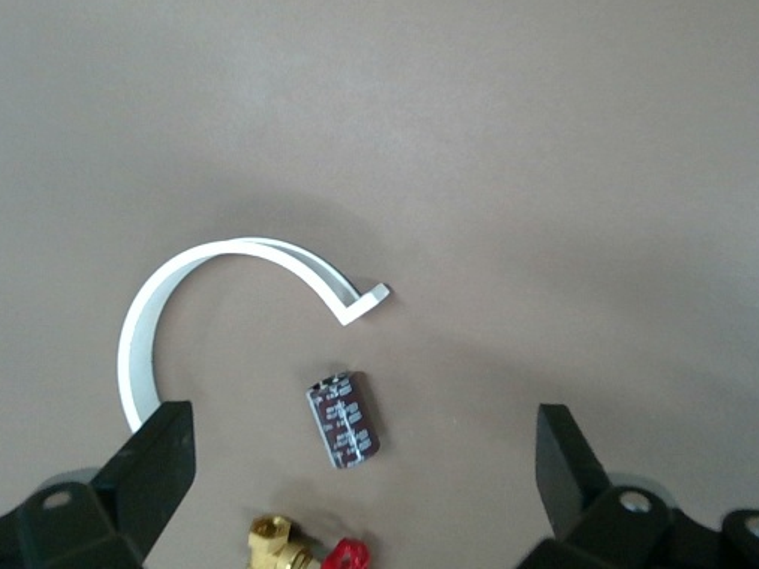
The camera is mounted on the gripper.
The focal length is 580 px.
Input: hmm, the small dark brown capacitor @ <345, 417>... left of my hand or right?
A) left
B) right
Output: A
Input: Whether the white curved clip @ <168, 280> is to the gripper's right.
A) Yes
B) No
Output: B
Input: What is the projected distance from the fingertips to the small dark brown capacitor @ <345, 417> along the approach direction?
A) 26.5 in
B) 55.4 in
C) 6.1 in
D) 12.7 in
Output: C
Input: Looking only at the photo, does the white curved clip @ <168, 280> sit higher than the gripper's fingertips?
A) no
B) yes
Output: B
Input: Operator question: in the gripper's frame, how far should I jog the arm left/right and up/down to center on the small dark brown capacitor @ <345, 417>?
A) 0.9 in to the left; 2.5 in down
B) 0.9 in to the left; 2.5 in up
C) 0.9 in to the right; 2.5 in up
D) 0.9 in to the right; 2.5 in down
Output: A
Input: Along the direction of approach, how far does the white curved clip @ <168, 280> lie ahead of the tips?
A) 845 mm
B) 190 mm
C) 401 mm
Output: B
